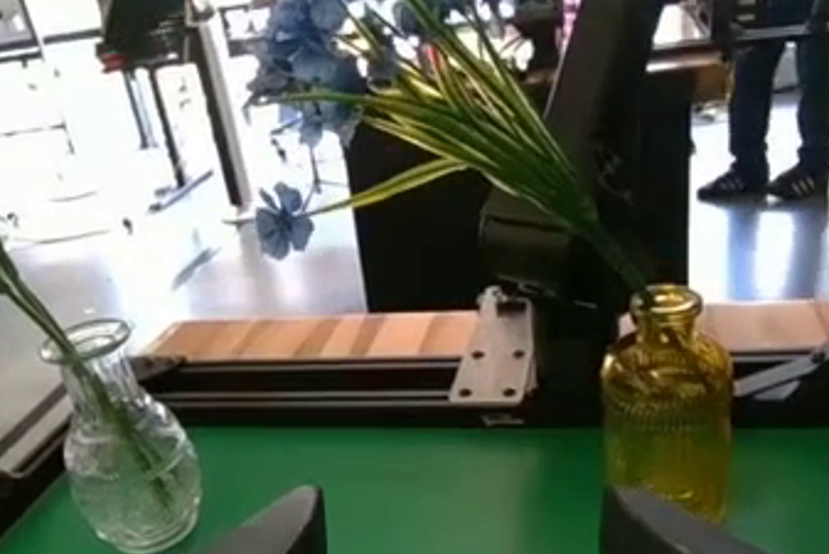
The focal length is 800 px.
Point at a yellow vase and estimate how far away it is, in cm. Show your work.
Position in the image: (667, 365)
Opposite edges: (603, 399), (728, 403)
Size in the image = √((728 − 603)² + (403 − 399)²) = 125 px
Physical size ≈ 5.9 cm
Depth = focal length × physical size ÷ size in the image = 800 × 5.9 ÷ 125 = 37.8 cm
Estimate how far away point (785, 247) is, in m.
2.679
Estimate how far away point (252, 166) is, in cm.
407.7
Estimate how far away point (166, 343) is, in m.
0.746
